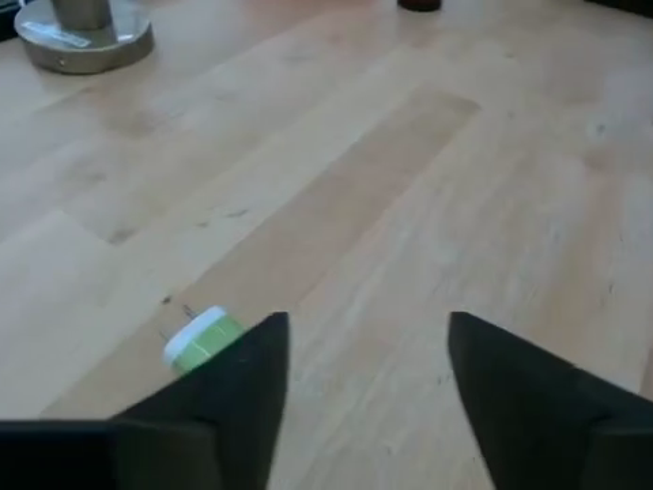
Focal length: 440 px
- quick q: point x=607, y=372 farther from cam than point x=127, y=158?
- No.
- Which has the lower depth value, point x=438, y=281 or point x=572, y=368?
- Of point x=438, y=281 and point x=572, y=368, nearest the camera position is point x=572, y=368.
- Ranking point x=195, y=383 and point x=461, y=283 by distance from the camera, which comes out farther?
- Seen from the camera, of point x=195, y=383 and point x=461, y=283 the further one is point x=461, y=283.
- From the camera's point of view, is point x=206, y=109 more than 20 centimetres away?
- Yes.
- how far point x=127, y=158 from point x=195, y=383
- The direct distance between point x=127, y=158 and point x=195, y=383 works out to 23.3 centimetres.
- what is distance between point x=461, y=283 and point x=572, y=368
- The direct distance between point x=461, y=283 and point x=572, y=368 works out to 14.1 centimetres.
